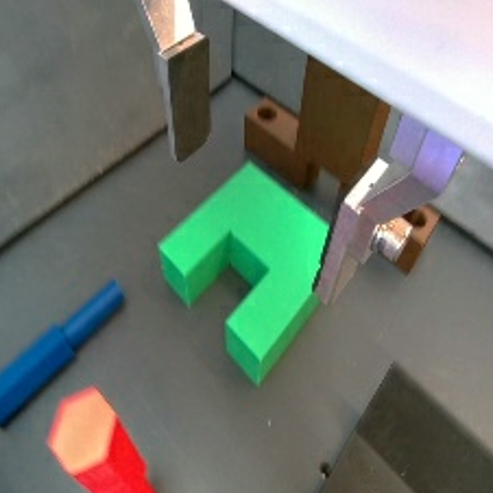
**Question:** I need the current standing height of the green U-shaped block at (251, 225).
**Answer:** Approx. 3 cm.

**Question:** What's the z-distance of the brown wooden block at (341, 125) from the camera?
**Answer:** Approx. 26 cm.

